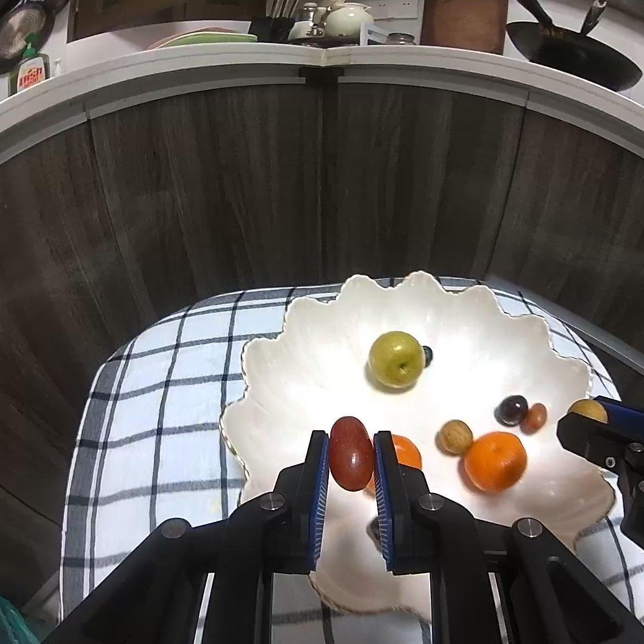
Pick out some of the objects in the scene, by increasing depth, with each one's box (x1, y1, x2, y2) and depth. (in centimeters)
orange tangerine: [463, 432, 527, 492], 20.0 cm
orange tangerine: [366, 433, 422, 494], 20.6 cm
dark purple grape: [495, 395, 528, 427], 24.9 cm
white scalloped bowl: [221, 272, 614, 620], 26.1 cm

